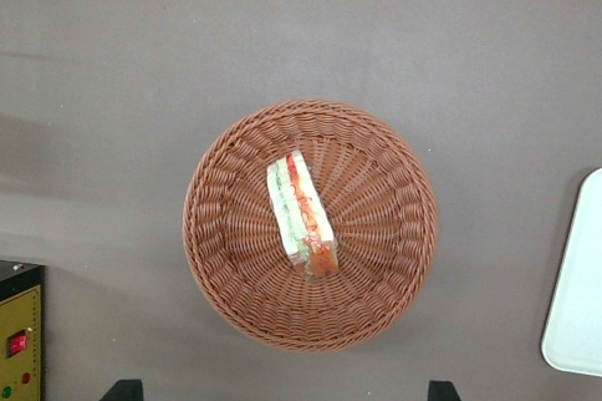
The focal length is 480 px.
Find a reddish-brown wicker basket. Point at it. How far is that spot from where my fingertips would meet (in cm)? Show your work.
Where the fingertips would meet: pixel (289, 388), depth ≈ 16.3 cm
Reddish-brown wicker basket: pixel (383, 289), depth ≈ 59.1 cm
Ahead = object depth - fingertip depth = 59.1 - 16.3 = 42.8 cm
Right of the fingertips ≈ 8.3 cm
Down from the fingertips ≈ 1.6 cm
Total distance = √(ahead² + right² + down²) = √(42.8² + 8.3² + 1.6²) = 43.6 cm
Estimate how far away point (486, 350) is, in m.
0.630
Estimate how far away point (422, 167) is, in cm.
54.1
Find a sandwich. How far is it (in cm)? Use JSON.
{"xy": [300, 213], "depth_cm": 50.4}
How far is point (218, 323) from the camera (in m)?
0.636
